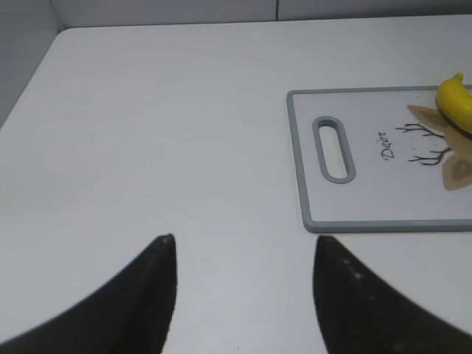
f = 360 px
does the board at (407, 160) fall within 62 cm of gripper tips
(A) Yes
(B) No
(A)
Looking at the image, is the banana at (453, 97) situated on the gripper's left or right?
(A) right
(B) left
(A)
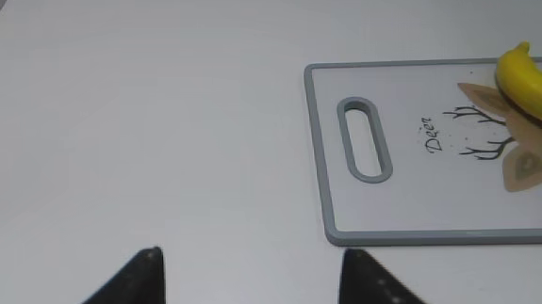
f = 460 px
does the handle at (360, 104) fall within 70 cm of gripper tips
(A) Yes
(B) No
(A)
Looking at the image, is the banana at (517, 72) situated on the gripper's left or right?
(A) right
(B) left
(A)
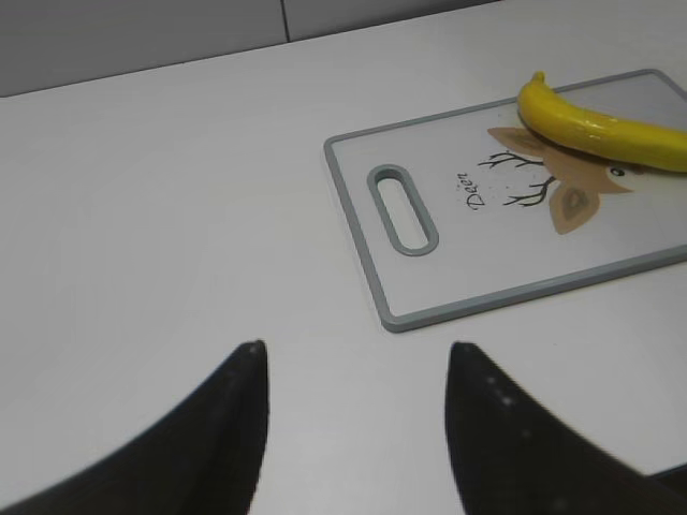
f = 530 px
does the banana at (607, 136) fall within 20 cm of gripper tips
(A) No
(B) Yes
(A)
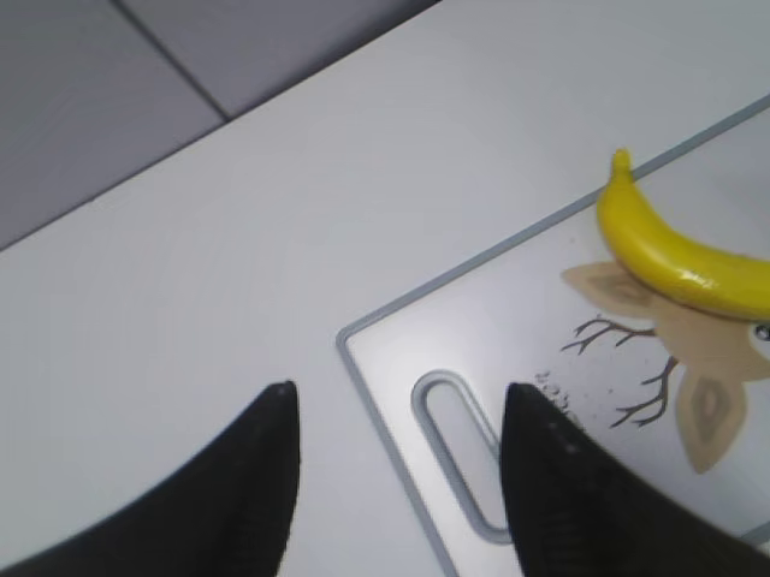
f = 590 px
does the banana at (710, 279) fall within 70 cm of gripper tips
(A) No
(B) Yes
(B)
